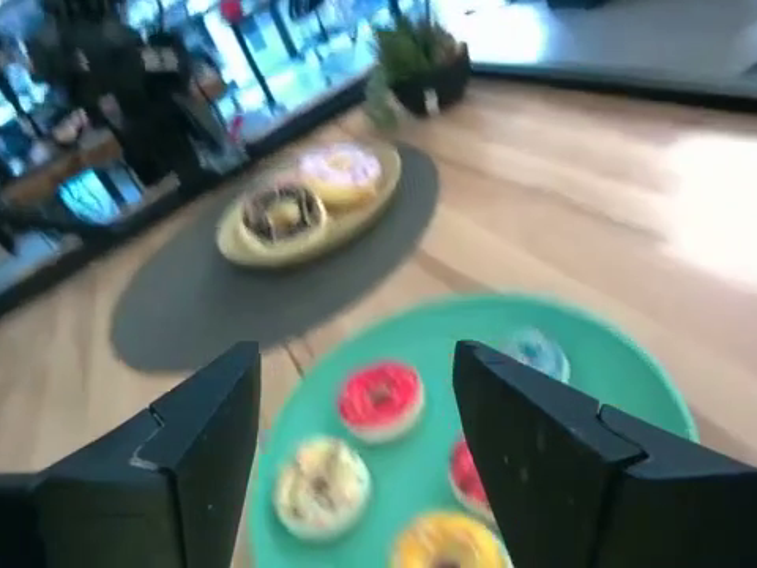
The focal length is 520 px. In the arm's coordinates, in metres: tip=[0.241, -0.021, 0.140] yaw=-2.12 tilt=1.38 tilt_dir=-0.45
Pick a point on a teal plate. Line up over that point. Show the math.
Teal plate: at (617, 373)
Going straight down, the gripper lands: below the image
Error right in the image ≈ 0.070 m
Error up in the image ≈ 0.086 m
Image right, in the arm's axes = (cos(yaw), sin(yaw)) = (cos(-2.12), sin(-2.12)) = (-0.522, -0.853)
Image up, in the arm's axes = (-sin(yaw), cos(yaw)) = (0.853, -0.522)
Move = error right · image right + error up · image up = 0.070 · (-0.522, -0.853) + 0.086 · (0.853, -0.522) = (0.037, -0.105) m
Goal = tip + move = (0.241, -0.021) + (0.037, -0.105) = (0.278, -0.126) m
Distance to move = √(0.037² + (-0.105)²) = 0.111 m
Lined up before the move (within 0.02 m)? 0.111 ≥ 0.02, so no
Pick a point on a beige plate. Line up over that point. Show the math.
Beige plate: at (347, 223)
Going straight down, the gripper lands: below the image
Error right in the image ≈ -0.046 m
Error up in the image ≈ 0.322 m
Image right, in the arm's axes = (cos(yaw), sin(yaw)) = (cos(-2.12), sin(-2.12)) = (-0.522, -0.853)
Image up, in the arm's axes = (-sin(yaw), cos(yaw)) = (0.853, -0.522)
Move = error right · image right + error up · image up = -0.046 · (-0.522, -0.853) + 0.322 · (0.853, -0.522) = (0.299, -0.129) m
Goal = tip + move = (0.241, -0.021) + (0.299, -0.129) = (0.540, -0.150) m
Distance to move = √(0.299² + (-0.129)²) = 0.326 m
Lined up before the move (within 0.02 m)? 0.326 ≥ 0.02, so no
